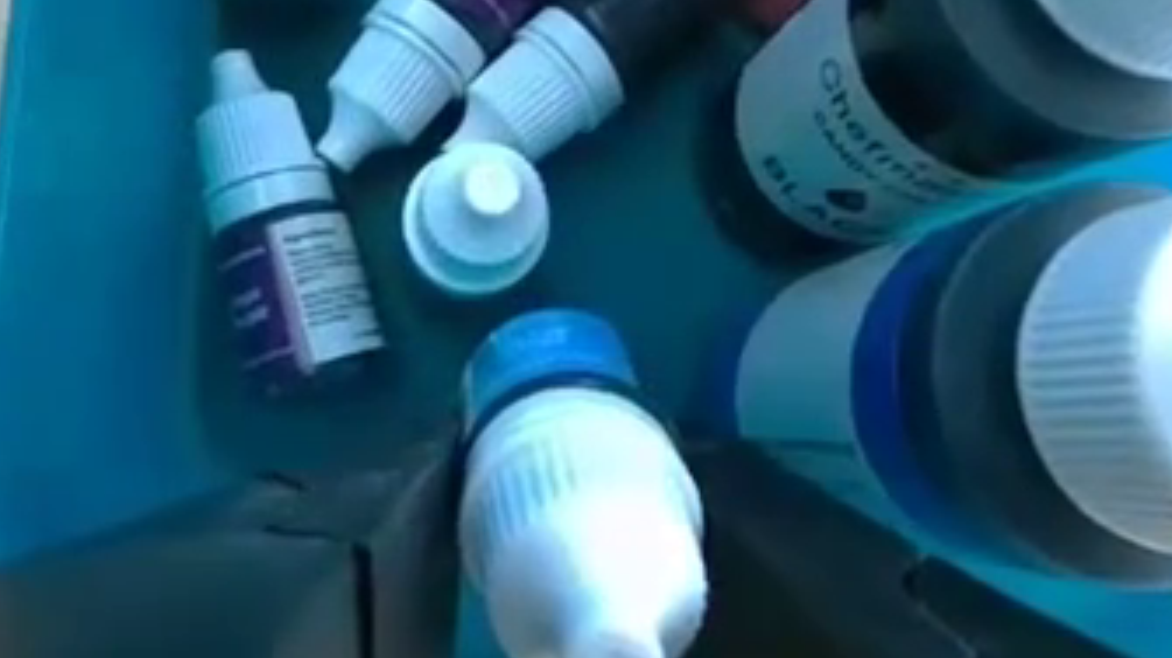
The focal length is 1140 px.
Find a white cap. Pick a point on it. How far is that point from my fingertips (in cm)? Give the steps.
Where the fingertips would meet: pixel (574, 458), depth ≈ 10.9 cm
White cap: pixel (477, 204), depth ≈ 13.0 cm
Forward = object depth - fingertip depth = 13.0 - 10.9 = 2.1 cm
Right of the fingertips ≈ -0.9 cm
Down from the fingertips ≈ -2.5 cm
Total distance = √(forward² + right² + down²) = √(2.1² + (-0.9)² + (-2.5)²) = 3.4 cm
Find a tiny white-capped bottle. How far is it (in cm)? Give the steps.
Pixel: (586, 516)
Edge pixels: (467, 563), (682, 462)
Size in pixels = √((682 - 467)² + (563 - 462)²) = 238 px
Real size ≈ 1.8 cm
Depth = focal length · real size / size in pixels = 1140 · 1.8 / 238 = 8.6 cm
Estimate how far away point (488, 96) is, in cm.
14.9
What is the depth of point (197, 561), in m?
0.067
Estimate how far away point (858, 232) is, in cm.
13.9
